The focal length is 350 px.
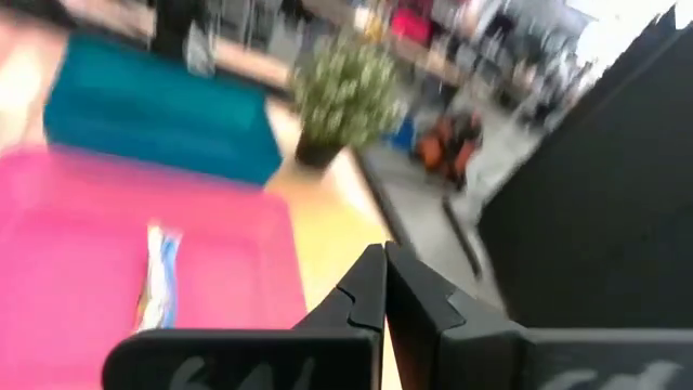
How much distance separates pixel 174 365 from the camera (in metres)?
0.04

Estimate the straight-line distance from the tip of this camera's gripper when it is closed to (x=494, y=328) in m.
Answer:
0.06

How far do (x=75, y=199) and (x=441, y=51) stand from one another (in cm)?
320.2

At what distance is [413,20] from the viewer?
270.4 centimetres

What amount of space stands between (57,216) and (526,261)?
232.9 centimetres

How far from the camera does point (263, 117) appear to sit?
1.787 feet

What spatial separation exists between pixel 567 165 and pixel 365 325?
2568mm

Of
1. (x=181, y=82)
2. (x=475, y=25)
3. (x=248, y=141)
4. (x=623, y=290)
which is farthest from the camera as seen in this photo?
(x=475, y=25)

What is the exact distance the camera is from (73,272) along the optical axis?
30.1 cm

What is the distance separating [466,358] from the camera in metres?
0.05

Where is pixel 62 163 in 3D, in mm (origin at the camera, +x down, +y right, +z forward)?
(-31, -256, 310)

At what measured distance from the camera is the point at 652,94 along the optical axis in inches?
74.50

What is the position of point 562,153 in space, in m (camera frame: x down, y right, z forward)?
(-0.289, 1.411, 2.289)

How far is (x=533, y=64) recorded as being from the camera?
4319 millimetres

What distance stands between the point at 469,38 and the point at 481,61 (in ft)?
1.04

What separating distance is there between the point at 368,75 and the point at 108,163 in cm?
32.7

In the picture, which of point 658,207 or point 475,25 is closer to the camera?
point 658,207

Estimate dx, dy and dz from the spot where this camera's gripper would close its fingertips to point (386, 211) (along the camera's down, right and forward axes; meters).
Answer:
(0.007, 0.057, 0.516)

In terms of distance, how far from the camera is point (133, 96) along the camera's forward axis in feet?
1.61

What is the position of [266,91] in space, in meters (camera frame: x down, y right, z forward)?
(-0.212, -0.163, 0.703)

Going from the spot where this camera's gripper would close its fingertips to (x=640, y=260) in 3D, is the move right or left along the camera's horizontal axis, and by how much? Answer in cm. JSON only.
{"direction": "right", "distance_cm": 132.8}

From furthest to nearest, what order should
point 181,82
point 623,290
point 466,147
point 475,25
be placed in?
point 475,25
point 466,147
point 623,290
point 181,82

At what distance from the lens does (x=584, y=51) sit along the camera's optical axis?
4.15 metres

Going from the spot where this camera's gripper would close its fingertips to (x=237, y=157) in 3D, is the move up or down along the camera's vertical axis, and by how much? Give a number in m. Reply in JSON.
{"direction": "up", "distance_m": 0.066}

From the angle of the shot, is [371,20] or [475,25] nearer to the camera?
[371,20]

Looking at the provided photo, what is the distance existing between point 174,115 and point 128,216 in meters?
0.22

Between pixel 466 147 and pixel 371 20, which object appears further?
pixel 466 147
